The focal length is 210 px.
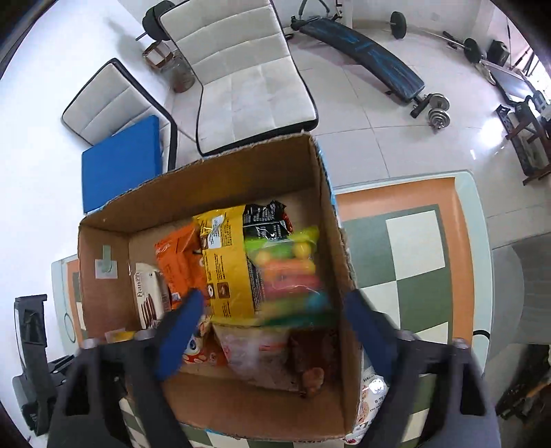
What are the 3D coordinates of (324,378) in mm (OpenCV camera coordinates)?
(55, 159, 193)

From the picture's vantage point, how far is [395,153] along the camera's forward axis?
91.4cm

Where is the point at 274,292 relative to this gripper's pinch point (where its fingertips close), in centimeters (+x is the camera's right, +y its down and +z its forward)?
(-0.1, 1.8, 7.0)

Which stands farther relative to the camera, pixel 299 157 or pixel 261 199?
pixel 261 199

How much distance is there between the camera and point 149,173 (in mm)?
594

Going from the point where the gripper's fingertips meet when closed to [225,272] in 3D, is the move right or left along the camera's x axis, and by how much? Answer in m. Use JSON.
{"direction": "left", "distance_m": 0.055}

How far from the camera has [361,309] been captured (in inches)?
3.53

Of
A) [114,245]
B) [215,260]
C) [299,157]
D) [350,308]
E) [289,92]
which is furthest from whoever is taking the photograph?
[289,92]

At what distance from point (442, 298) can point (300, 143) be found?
0.252 meters

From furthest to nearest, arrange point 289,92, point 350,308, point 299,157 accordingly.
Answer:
point 289,92
point 299,157
point 350,308

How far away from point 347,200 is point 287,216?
3.19 inches

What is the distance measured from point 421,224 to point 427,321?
12.5cm

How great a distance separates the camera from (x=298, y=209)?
0.811 ft

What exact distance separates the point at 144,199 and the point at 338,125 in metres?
1.093

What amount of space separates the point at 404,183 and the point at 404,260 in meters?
0.098

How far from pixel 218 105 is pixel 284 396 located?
862mm

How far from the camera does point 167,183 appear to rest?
18.3 cm

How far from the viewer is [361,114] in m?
0.992

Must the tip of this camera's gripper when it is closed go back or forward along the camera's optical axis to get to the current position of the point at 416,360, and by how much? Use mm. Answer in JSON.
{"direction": "back", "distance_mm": 78}

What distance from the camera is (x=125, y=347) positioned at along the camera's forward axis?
2.27 inches

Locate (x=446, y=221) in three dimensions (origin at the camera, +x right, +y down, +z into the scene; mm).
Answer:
(223, -18, 210)

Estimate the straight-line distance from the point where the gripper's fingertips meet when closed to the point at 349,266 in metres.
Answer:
0.049

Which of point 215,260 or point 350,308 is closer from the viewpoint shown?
point 350,308

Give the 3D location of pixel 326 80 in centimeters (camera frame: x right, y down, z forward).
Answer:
(33.2, -99.0, 106.7)

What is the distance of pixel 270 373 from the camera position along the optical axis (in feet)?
0.615

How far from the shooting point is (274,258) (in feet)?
0.676
